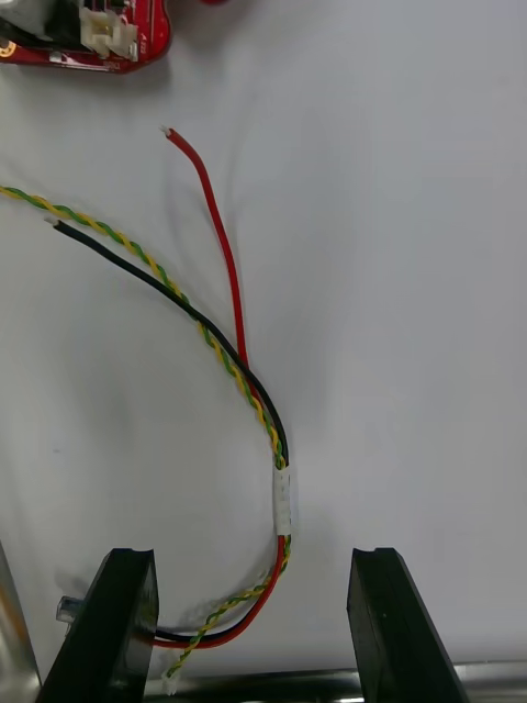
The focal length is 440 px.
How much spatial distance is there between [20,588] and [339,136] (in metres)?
0.168

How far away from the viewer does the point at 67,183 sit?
103mm

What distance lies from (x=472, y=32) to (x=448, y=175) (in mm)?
29

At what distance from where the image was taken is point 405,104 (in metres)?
0.098

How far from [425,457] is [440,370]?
2.8cm

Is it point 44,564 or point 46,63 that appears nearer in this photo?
point 46,63

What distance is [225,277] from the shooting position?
111 mm

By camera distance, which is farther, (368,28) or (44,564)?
(44,564)

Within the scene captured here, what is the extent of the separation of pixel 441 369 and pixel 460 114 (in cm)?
6.3

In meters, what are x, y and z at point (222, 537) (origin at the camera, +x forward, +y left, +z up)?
(0.137, 0.010, -0.059)

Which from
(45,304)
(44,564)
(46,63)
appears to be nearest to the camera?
(46,63)

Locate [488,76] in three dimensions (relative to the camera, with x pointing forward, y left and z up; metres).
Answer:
(0.096, -0.053, 0.062)

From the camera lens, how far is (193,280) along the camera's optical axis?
11.1 cm

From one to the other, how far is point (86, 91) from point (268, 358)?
0.077m

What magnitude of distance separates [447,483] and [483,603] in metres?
0.053

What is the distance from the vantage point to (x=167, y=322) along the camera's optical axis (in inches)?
4.50

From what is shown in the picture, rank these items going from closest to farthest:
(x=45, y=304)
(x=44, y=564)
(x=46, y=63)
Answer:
(x=46, y=63) < (x=45, y=304) < (x=44, y=564)

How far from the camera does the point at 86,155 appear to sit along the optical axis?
0.332ft

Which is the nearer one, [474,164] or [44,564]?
[474,164]

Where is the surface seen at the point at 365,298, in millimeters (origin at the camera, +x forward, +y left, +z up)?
(113, -29, 14)

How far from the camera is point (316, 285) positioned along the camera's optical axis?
0.365 feet

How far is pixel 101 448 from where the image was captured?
127mm

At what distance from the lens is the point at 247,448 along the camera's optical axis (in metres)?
0.127
